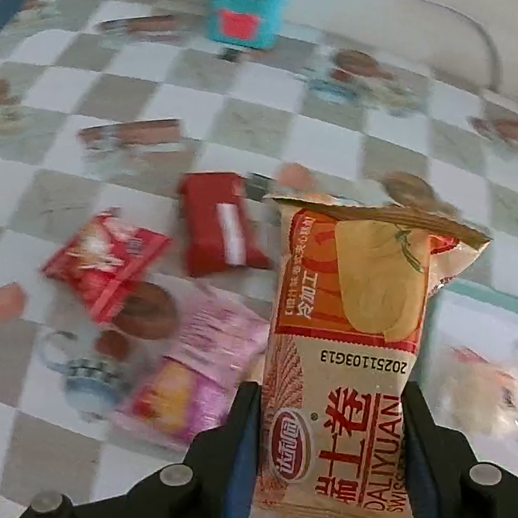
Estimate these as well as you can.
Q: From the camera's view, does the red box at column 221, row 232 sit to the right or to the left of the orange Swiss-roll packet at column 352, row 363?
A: left
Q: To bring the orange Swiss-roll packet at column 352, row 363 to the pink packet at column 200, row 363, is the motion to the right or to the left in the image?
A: left
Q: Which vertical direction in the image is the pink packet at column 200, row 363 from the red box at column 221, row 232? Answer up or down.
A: down
